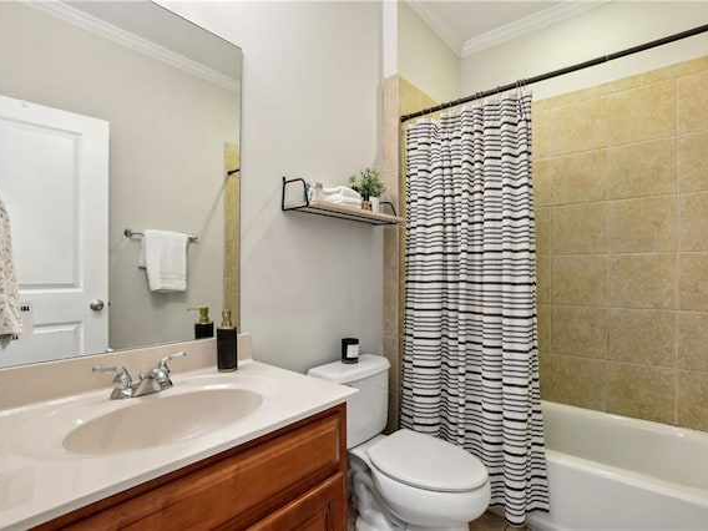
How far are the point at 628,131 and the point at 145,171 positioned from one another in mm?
2312

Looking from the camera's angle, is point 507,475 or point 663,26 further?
point 663,26

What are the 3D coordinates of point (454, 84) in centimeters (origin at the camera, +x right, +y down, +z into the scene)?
(72, -129, 265)

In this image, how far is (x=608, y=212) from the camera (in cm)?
201

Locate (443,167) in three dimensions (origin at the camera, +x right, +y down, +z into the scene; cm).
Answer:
(44, -48, 184)

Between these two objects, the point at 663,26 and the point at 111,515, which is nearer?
the point at 111,515

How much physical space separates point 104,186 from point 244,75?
69 cm

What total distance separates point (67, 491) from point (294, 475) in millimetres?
482

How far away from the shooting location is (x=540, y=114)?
228 cm

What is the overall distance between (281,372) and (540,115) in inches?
84.3

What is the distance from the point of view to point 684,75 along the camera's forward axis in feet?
5.96

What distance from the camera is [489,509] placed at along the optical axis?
1712 mm

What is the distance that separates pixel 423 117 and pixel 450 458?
1.72m

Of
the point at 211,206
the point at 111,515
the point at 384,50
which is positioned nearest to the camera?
the point at 111,515

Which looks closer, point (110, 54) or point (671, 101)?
point (110, 54)

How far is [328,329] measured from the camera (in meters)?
1.84

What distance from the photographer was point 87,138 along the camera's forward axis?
1.12m

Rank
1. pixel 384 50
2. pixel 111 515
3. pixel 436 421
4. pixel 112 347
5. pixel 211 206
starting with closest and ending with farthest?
pixel 111 515, pixel 112 347, pixel 211 206, pixel 436 421, pixel 384 50

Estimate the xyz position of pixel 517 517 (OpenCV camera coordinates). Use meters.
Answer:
(0.67, 1.04, 1.51)

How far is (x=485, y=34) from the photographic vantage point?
2509mm

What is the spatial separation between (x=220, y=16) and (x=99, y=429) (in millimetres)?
1396

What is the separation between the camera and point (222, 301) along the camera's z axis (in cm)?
140

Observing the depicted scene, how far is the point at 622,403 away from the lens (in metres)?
1.96
